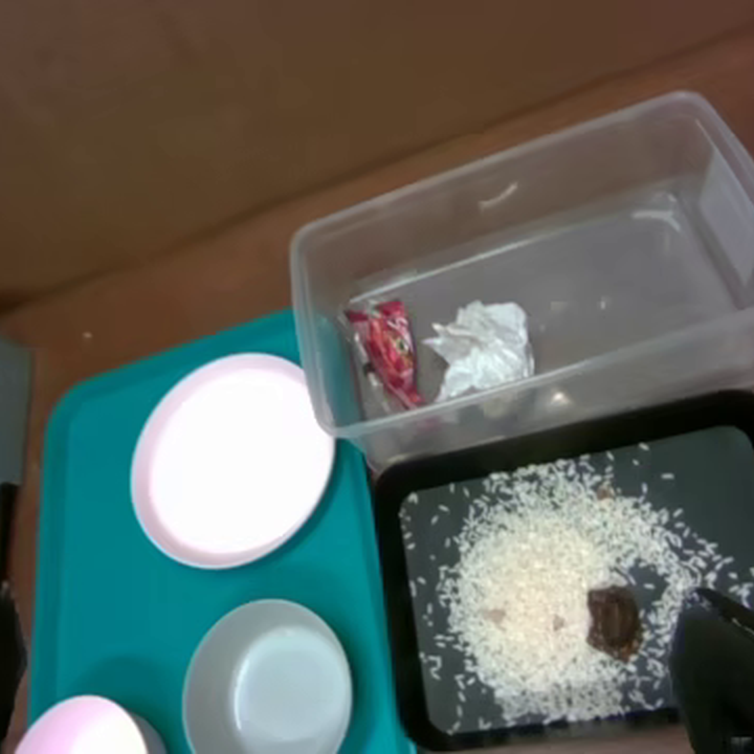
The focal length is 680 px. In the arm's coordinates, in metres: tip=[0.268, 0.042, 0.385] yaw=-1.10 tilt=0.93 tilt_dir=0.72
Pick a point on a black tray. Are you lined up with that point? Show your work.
Black tray: at (715, 436)
Going straight down, the gripper lands at: (542, 690)
Error right in the picture ≈ 0.132 m
Error up in the picture ≈ 0.156 m
Picture right, in the arm's axes = (cos(yaw), sin(yaw)) = (cos(-1.10), sin(-1.10)) = (0.454, -0.891)
Picture up, in the arm's axes = (-sin(yaw), cos(yaw)) = (0.891, 0.454)
Move = error right · picture right + error up · picture up = 0.132 · (0.454, -0.891) + 0.156 · (0.891, 0.454) = (0.199, -0.047) m
New position = tip + move = (0.268, 0.042) + (0.199, -0.047) = (0.467, -0.005) m
Length of the move = √(0.199² + (-0.047)²) = 0.204 m
Lined up (within 0.02 m)? 0.204 ≥ 0.02, so no
